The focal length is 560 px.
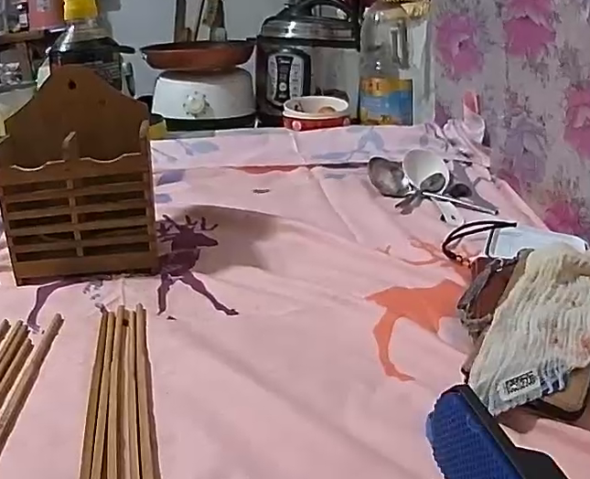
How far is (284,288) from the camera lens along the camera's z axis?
48.5 centimetres

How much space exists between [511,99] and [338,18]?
22.70 inches

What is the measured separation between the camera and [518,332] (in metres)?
0.351

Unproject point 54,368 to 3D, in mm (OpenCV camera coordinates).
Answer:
(-173, 96, 376)

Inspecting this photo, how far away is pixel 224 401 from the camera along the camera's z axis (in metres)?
0.349

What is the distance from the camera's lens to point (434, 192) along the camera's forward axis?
71.7cm

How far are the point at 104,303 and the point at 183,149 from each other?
0.456 meters

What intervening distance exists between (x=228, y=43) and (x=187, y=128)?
0.247m

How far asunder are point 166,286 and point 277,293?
98 millimetres

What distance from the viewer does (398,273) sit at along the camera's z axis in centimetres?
50.7

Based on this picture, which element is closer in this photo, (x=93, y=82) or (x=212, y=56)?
(x=93, y=82)

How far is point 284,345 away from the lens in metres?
0.409

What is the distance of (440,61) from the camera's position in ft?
3.034

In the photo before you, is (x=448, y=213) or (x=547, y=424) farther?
(x=448, y=213)

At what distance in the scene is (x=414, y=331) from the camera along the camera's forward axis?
417 millimetres

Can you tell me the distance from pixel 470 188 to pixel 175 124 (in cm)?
65.2

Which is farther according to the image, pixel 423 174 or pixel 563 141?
pixel 423 174

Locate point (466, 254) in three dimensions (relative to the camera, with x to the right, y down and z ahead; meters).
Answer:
(0.169, 0.015, 0.538)

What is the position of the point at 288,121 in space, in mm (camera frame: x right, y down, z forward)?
(-9, -208, 978)

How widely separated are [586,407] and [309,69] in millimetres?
951

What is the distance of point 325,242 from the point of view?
56.9 centimetres

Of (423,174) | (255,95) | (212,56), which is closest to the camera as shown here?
(423,174)

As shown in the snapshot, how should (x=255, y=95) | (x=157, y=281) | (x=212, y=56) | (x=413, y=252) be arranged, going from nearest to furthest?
(x=157, y=281) < (x=413, y=252) < (x=212, y=56) < (x=255, y=95)
